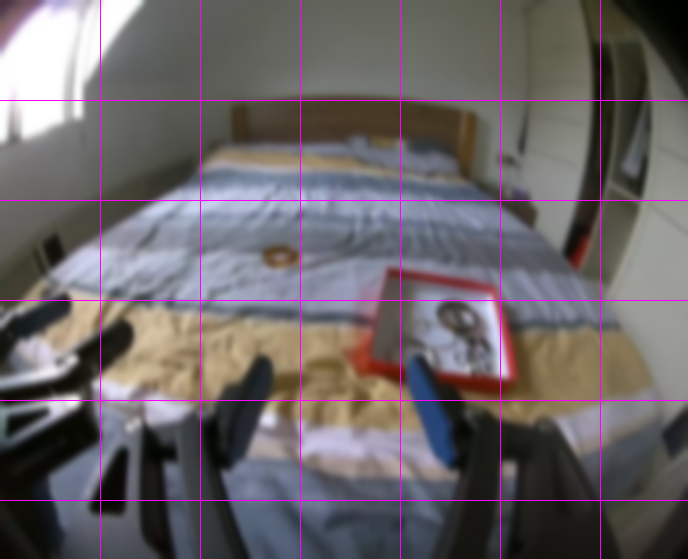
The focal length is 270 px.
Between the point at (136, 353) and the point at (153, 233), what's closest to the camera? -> The point at (136, 353).
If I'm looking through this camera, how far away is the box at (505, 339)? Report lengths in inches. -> 13.3 in.
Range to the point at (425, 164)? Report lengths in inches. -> 58.2 in.
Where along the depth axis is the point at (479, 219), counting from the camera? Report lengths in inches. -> 32.6 in.
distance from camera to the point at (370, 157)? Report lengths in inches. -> 59.5 in.
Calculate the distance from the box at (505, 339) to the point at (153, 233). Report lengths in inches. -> 37.1 in.
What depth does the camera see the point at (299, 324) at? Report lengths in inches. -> 15.7 in.
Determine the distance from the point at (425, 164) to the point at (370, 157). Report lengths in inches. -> 13.7 in.
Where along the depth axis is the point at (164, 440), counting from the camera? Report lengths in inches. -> 2.4 in.
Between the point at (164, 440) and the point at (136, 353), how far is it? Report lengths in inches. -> 14.7 in.
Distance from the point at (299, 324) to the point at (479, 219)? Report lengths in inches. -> 30.2 in.
